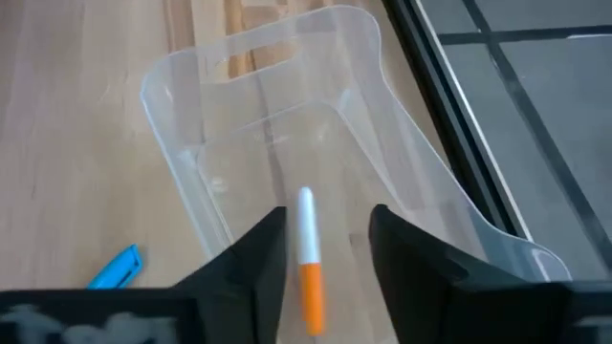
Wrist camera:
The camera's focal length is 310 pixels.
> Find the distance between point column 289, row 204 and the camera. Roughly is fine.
216 mm
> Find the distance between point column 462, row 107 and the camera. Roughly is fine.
248 mm
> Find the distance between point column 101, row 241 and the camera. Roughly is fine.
192 mm
